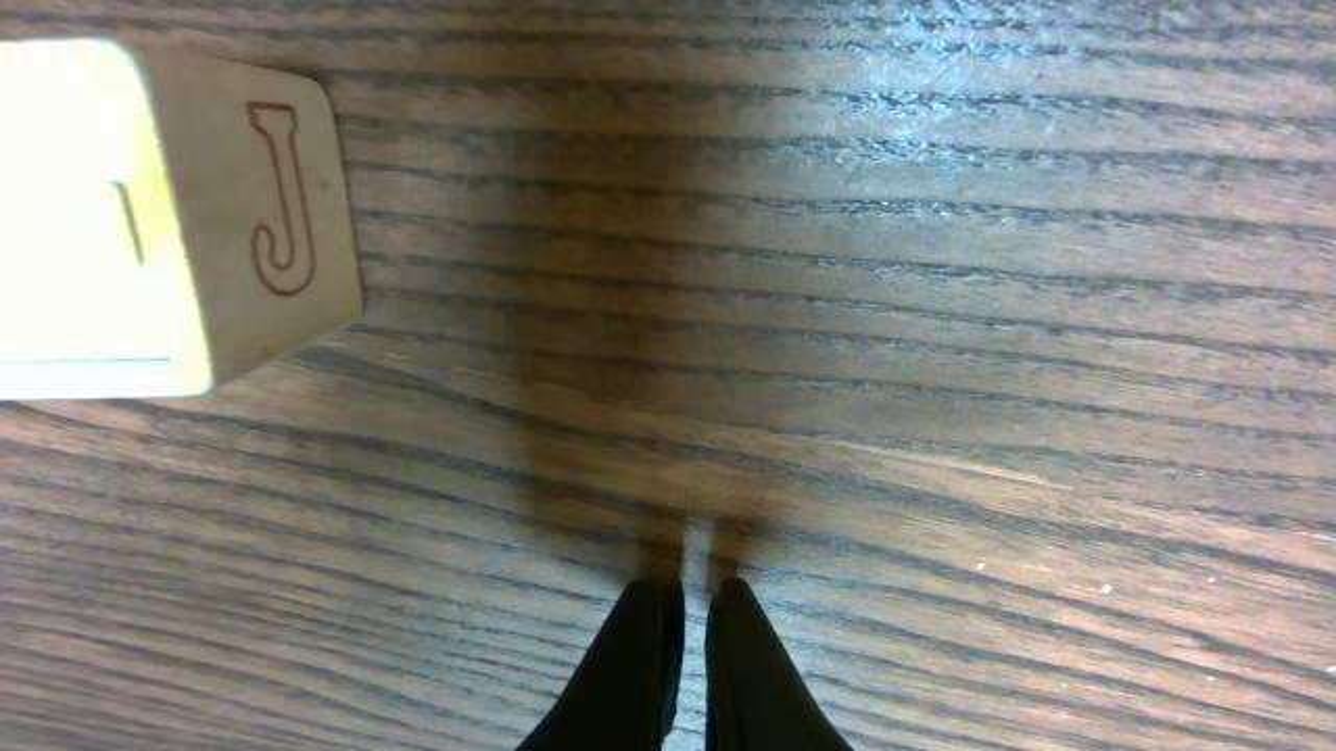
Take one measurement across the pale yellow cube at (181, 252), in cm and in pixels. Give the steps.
Physical size ≈ 3.0 cm
Edges: (181, 55), (181, 393)
Apparent size = 393 - 55 = 338 px
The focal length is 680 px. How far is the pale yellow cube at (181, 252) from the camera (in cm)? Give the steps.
Depth = focal length × physical size / apparent size = 680 × 3.0 / 338 = 6.0 cm
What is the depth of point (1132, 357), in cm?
8.8
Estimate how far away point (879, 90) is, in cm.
7.9
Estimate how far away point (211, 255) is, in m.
0.061
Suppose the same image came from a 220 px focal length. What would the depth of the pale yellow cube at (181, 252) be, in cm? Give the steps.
Depth = focal length × physical size / apparent size = 220 × 3.0 / 338 = 2.0 cm
